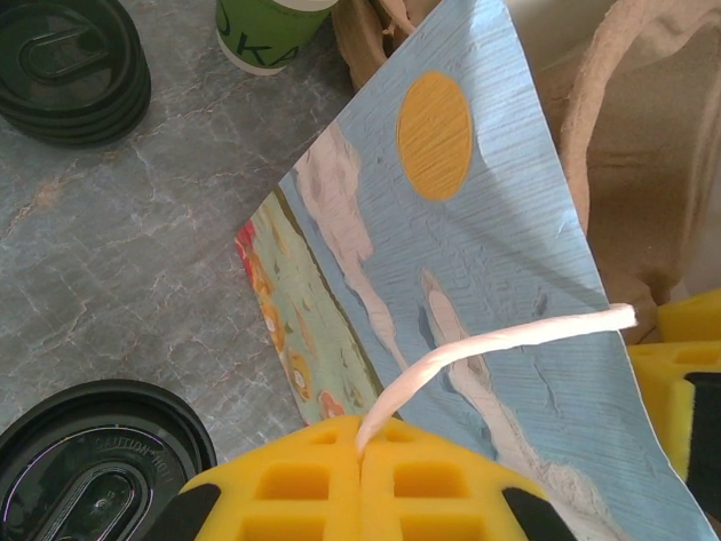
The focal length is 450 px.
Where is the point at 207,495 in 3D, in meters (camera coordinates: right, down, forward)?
(-0.021, 0.031, 0.060)

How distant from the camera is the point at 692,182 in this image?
161 millimetres

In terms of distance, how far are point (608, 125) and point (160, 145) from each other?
0.275 m

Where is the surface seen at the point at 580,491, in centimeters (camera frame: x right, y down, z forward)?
(5.2, 5.2, 10.6)

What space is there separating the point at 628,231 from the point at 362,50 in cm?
22.7

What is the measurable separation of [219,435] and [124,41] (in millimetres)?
250

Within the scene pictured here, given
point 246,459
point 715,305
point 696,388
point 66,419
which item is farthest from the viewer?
point 66,419

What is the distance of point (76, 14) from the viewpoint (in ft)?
0.845

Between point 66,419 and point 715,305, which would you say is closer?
point 715,305

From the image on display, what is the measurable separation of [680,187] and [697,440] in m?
0.094

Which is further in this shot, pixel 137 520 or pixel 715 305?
pixel 137 520

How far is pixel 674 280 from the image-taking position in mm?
169

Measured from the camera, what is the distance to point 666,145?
0.525ft

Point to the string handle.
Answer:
(474, 343)

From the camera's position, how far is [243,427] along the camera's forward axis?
0.308 meters

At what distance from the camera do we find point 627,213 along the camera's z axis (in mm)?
175

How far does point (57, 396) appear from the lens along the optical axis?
17.5cm

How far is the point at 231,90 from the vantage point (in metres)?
0.339
